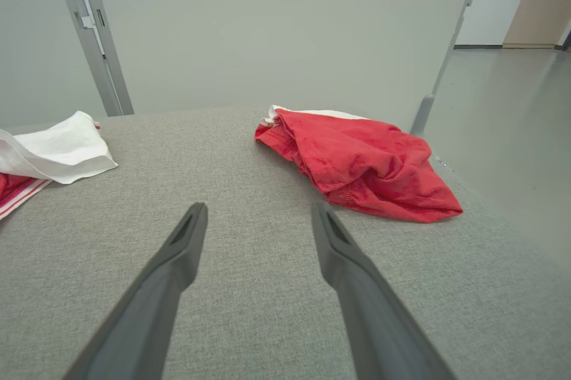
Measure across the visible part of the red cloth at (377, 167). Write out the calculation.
Physical span ≈ 17.1 cm
Edges: (267, 144), (443, 182)
Span in the image = √((443 - 267)² + (182 - 144)²) = 180 px
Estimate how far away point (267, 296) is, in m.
0.18
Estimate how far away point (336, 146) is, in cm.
22.6
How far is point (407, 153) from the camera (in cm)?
25.6
